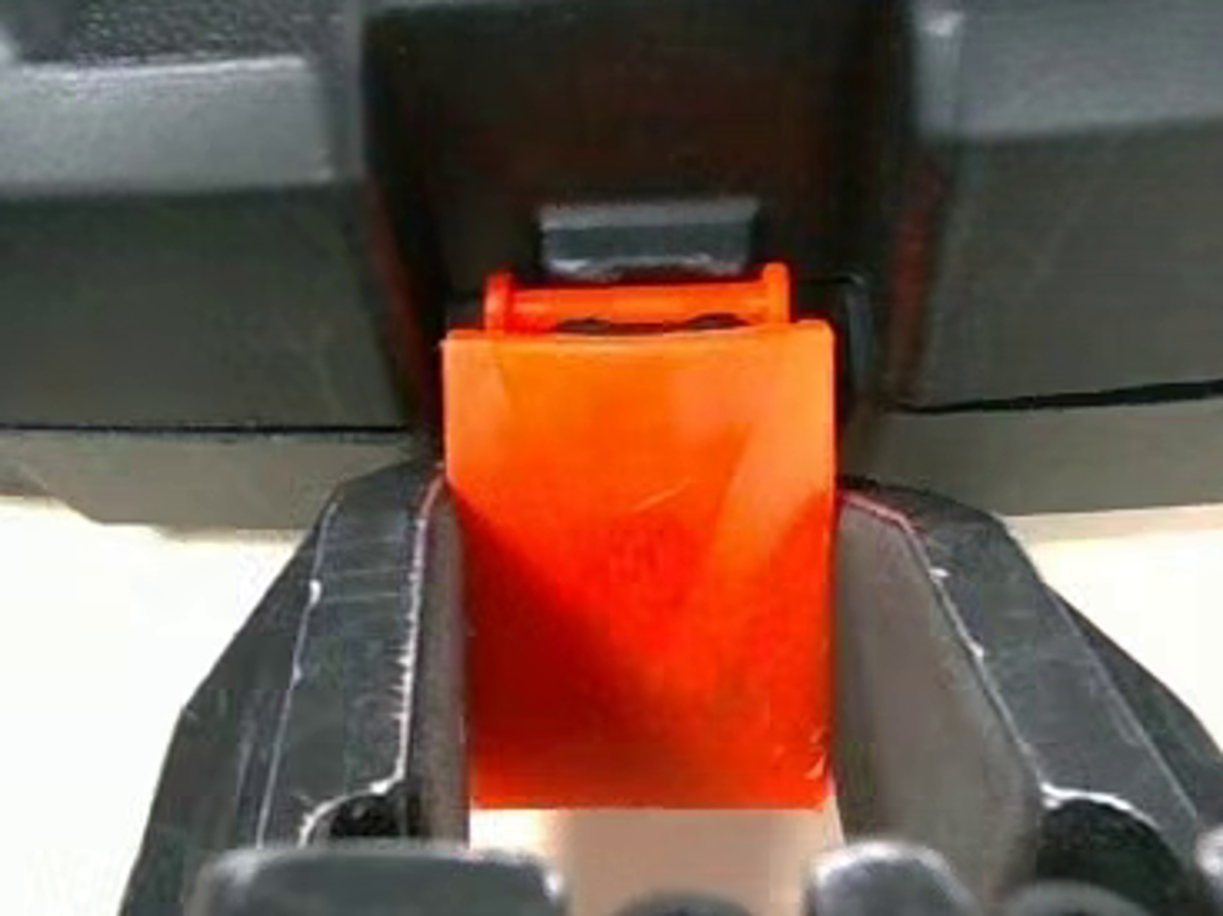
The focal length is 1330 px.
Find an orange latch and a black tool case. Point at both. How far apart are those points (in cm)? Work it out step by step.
Orange latch: at (641, 434), depth ≈ 8.8 cm
Black tool case: at (41, 84), depth ≈ 7.5 cm
Gap in the image plane ≈ 4.0 cm
Depth gap = 8.8 − 7.5 = 1.3 cm
Straight-line distance = √(gap in the image plane² + depth gap²) = √(4.0² + 1.3²) = 4.2 cm
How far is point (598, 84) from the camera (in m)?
0.08
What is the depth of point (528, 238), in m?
0.09
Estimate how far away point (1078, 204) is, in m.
0.07
